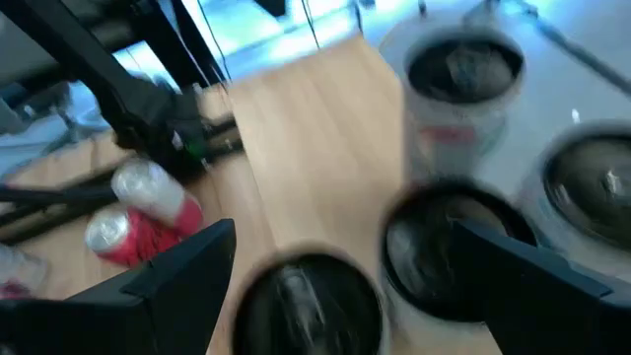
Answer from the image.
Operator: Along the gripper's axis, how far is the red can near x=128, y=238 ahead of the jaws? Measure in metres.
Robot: 0.222 metres
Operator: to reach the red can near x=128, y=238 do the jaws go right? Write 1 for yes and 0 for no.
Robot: 0
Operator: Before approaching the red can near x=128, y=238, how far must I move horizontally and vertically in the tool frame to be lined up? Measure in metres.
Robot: left: 0.235 metres, down: 0.140 metres
